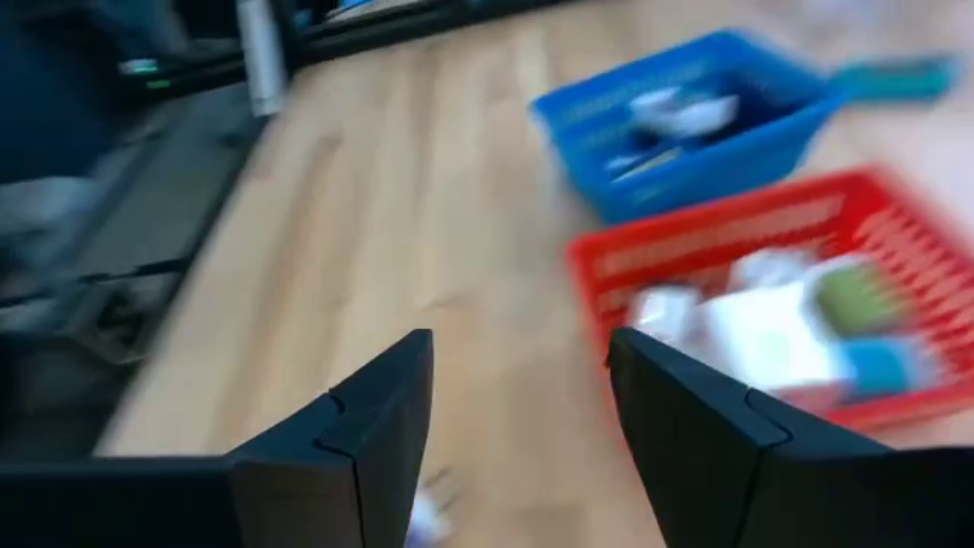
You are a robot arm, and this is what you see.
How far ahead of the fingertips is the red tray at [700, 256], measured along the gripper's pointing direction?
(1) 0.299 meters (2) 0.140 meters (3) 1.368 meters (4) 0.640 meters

2

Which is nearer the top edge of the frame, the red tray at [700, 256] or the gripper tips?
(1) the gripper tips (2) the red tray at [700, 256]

2

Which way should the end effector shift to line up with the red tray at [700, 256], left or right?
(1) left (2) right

2

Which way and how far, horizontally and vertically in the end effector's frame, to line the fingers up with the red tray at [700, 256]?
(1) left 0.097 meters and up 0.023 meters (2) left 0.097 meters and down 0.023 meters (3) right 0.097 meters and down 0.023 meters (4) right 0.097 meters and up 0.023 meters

3

